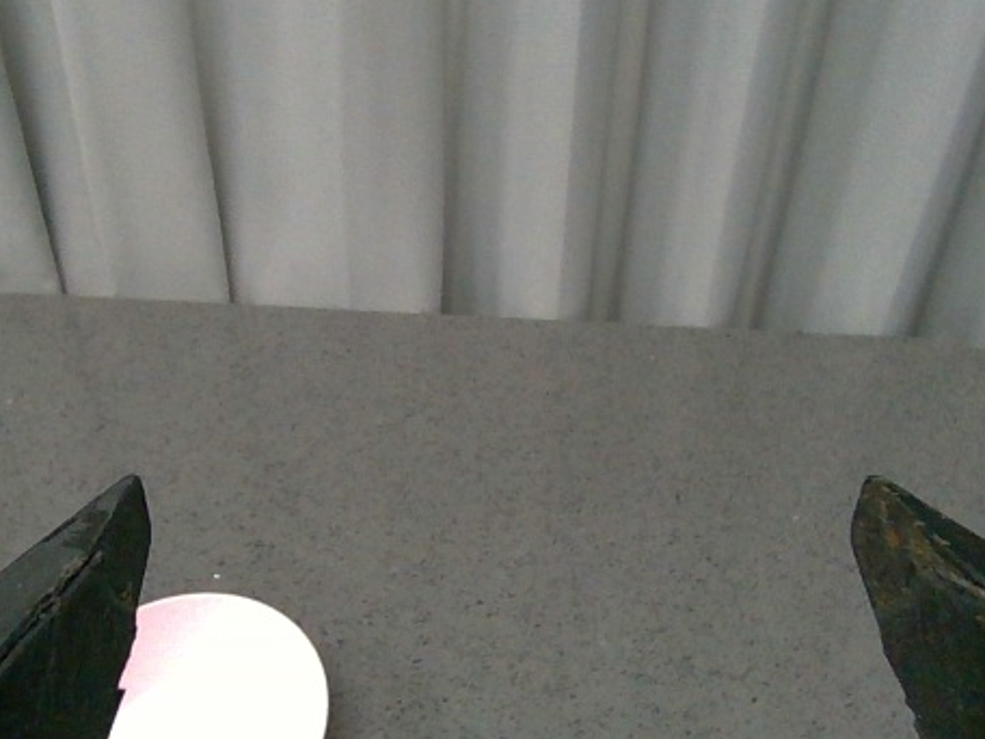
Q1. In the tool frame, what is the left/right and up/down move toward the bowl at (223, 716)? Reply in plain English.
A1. In the gripper's frame, pointing the fingers straight at the bowl at (223, 716) calls for a shift of 9.3 cm to the left and 28.1 cm down.

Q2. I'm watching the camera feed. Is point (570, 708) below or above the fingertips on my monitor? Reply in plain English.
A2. Point (570, 708) appears below the fingertips in the image.

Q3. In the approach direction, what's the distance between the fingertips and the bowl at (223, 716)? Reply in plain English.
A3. Along where the gripper points, the separation between its tips and the bowl at (223, 716) is 16.2 cm.

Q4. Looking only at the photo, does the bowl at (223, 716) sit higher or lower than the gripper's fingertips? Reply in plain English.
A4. In the photo, the bowl at (223, 716) appears lower than the gripper's fingertips.

